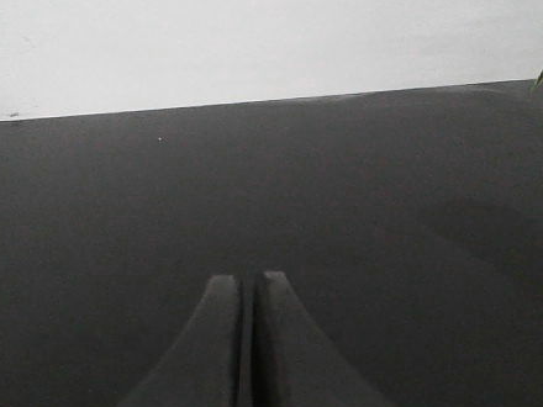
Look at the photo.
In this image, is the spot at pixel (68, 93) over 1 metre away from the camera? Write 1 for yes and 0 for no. 0
